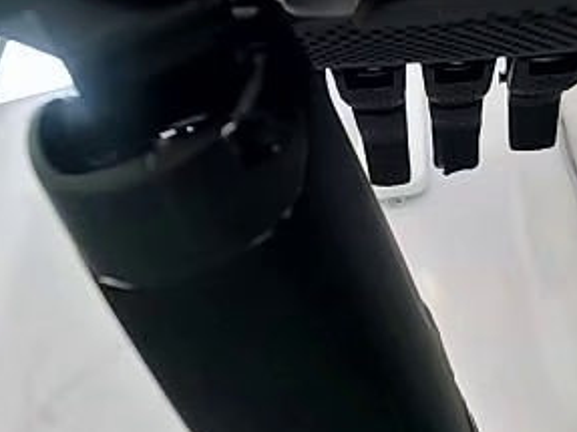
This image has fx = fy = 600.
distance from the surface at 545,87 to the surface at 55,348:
65.2 cm
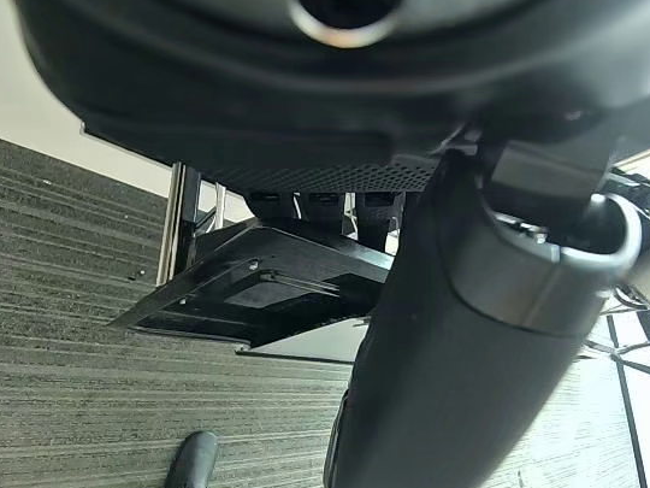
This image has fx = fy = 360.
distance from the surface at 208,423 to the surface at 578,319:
72.1 cm
